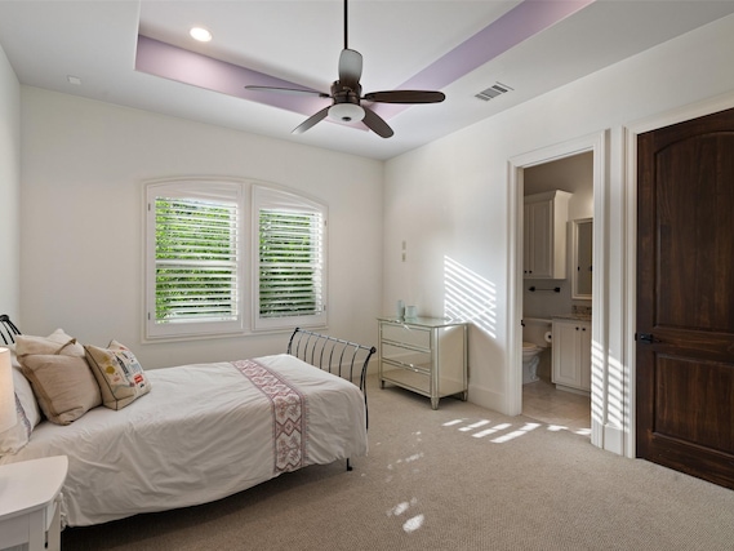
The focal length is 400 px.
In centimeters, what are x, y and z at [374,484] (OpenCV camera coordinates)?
(5, 137, 260)

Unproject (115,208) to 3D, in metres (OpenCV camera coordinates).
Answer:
(-2.37, -0.63, 3.78)

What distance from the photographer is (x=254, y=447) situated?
232cm

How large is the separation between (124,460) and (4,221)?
210 cm

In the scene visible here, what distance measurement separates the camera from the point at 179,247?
4075 mm

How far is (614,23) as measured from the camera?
2.51m

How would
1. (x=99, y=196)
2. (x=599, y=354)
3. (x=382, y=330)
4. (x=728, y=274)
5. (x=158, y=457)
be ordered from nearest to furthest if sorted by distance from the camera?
(x=158, y=457) < (x=728, y=274) < (x=599, y=354) < (x=99, y=196) < (x=382, y=330)

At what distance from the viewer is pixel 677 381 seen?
2.74m

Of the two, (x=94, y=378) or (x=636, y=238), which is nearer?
(x=94, y=378)

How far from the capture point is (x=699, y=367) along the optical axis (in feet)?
8.66

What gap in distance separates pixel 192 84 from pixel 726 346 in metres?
4.32

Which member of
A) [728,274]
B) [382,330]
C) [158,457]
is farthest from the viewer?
[382,330]

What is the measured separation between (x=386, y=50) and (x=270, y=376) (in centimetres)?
265

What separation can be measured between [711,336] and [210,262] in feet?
14.0

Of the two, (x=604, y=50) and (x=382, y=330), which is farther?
(x=382, y=330)

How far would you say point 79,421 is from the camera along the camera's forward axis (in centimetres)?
208

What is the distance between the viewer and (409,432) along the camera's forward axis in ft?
11.3

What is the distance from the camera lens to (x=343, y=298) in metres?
5.21

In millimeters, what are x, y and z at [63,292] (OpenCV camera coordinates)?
(-2685, 149, 3548)

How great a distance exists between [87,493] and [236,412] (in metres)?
0.75

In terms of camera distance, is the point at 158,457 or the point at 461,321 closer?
the point at 158,457

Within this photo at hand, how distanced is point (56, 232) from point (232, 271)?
156 cm

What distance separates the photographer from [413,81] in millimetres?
3534
